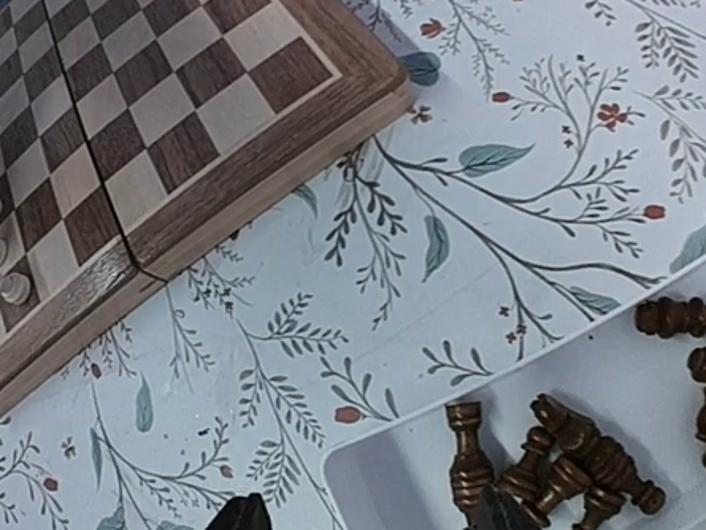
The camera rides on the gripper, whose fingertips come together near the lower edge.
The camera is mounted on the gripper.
<question>Would the gripper still be short of the board at (170, 75) after advancing 120 millimetres in the direction it points?</question>
<answer>yes</answer>
<question>Calculate the gripper-frame translation, excluding approach, that aligns the gripper with the board at (170, 75).</question>
<answer>You point straight at the board at (170, 75) after moving 95 millimetres left and 56 millimetres up.</answer>
<question>my fingertips and the white tray at (624, 376): how far apart?</question>
<answer>Distance from the fingertips to the white tray at (624, 376): 136 millimetres.</answer>
